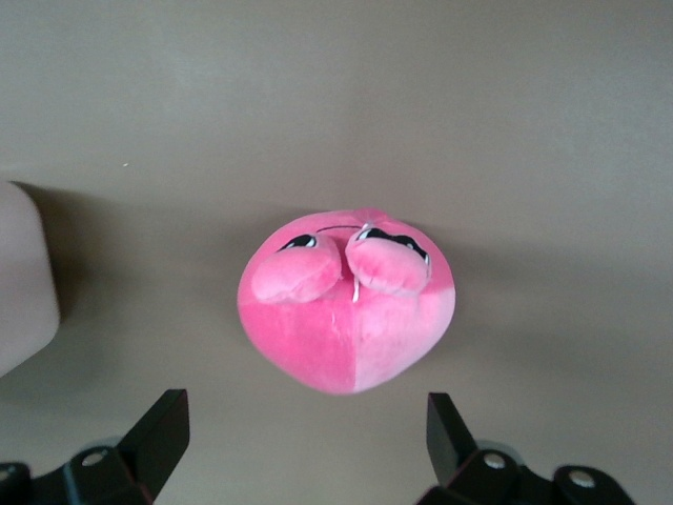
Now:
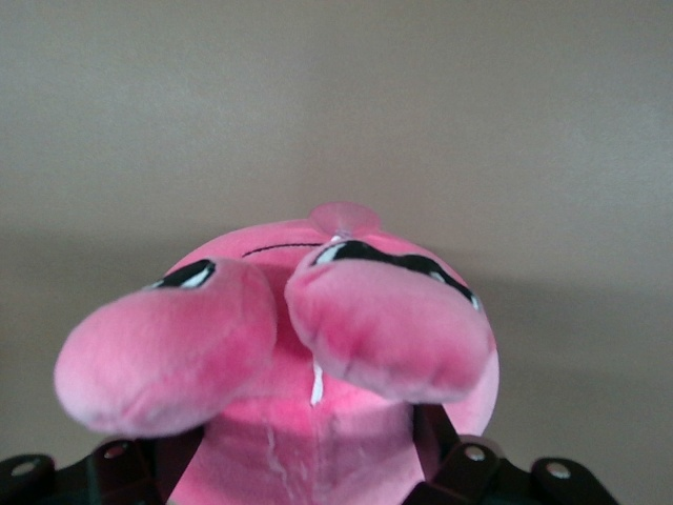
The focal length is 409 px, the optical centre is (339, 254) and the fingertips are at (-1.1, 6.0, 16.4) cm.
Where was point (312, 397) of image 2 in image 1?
[353, 299]
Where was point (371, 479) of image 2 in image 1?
[379, 341]
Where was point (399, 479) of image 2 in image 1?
[392, 344]
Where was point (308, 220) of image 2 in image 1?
[350, 212]
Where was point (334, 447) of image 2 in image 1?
[362, 323]
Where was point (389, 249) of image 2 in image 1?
[391, 232]
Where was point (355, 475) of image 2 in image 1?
[371, 338]
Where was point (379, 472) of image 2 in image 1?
[382, 339]
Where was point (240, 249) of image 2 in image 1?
[314, 228]
